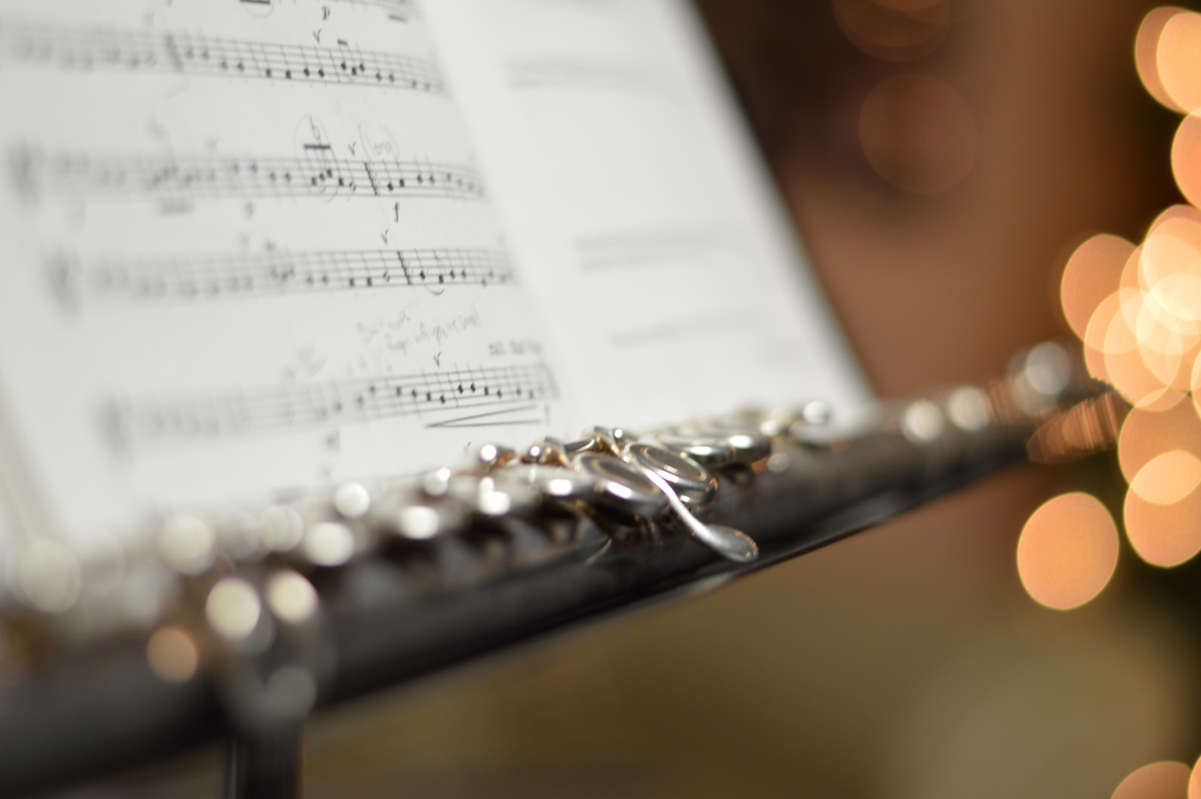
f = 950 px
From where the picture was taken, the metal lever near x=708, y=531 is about 18.0 cm away.
